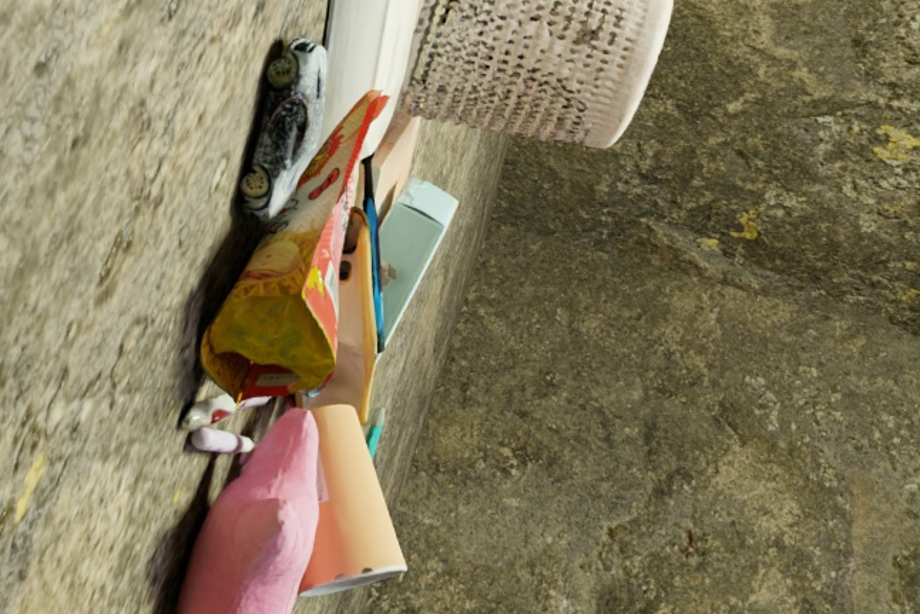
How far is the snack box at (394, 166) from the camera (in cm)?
114.4
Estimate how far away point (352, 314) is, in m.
0.94
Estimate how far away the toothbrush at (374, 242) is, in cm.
101.7
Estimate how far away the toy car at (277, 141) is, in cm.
72.1
